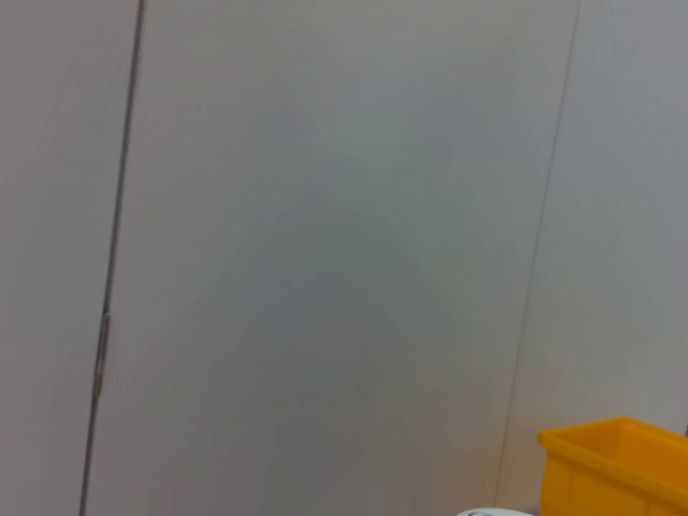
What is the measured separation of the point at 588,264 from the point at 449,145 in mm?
241

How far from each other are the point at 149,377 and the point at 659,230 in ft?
1.95

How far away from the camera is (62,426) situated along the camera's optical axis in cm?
35.7

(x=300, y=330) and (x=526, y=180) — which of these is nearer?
(x=300, y=330)

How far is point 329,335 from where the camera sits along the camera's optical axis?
1.528ft

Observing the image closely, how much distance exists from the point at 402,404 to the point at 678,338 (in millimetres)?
467

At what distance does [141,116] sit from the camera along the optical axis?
35.6 centimetres

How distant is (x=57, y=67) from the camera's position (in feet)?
1.06

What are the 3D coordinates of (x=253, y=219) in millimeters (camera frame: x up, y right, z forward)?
(26, -53, 411)

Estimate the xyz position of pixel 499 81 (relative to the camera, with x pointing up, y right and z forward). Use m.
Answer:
(0.146, 0.132, 0.535)

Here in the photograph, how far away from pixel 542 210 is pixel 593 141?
0.313 feet

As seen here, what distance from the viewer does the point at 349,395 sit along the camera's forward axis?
48.8 centimetres

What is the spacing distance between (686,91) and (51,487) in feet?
2.36

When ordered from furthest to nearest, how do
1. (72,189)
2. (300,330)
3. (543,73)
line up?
(543,73) > (300,330) > (72,189)

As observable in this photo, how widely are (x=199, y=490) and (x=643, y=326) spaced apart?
55.0 cm

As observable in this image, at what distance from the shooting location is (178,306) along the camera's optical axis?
15.30 inches

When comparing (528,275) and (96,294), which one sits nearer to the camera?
(96,294)

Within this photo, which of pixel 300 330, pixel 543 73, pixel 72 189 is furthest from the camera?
pixel 543 73

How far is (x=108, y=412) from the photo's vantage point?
14.66 inches

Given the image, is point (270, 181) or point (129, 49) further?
point (270, 181)

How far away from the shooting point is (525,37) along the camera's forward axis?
54.6 centimetres

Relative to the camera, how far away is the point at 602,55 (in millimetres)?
618

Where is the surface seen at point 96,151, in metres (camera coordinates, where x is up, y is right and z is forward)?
(0.057, -0.125, 0.343)
